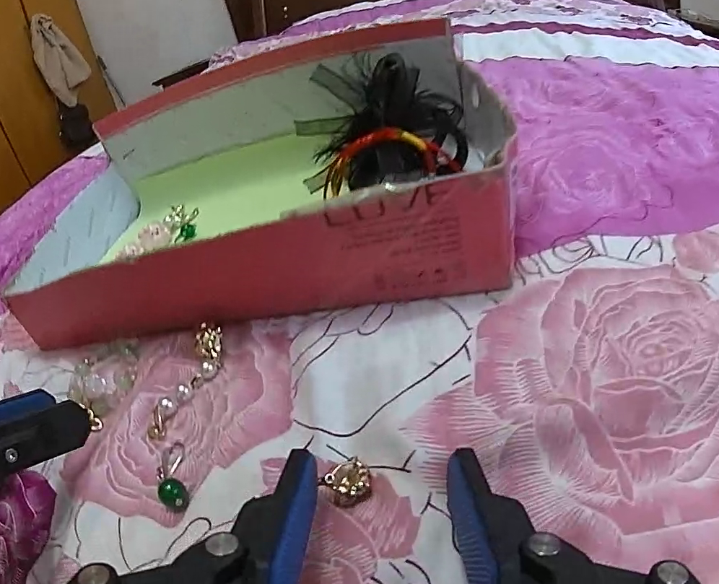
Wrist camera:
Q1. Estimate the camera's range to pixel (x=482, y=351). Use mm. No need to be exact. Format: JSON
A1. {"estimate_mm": 139}

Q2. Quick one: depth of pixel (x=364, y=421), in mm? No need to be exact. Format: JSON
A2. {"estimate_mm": 130}

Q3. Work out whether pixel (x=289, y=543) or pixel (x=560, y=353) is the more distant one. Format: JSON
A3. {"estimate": "pixel (x=560, y=353)"}

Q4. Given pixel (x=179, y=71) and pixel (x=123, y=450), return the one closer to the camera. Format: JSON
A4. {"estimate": "pixel (x=123, y=450)"}

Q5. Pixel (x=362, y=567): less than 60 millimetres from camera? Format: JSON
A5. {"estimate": false}

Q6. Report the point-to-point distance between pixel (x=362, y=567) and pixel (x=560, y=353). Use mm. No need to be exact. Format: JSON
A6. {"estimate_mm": 87}

